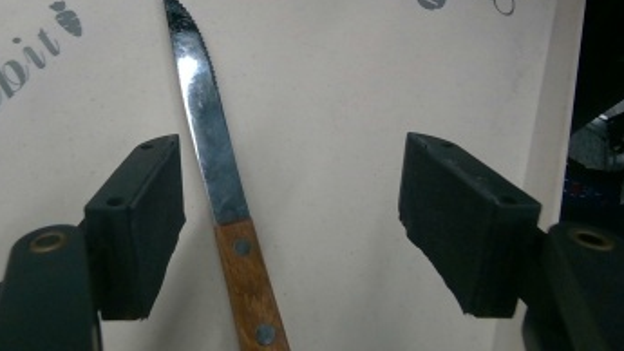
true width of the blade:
0.014 metres
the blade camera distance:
0.156 metres
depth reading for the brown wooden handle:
0.124 metres
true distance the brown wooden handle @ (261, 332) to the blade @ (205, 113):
0.081 metres
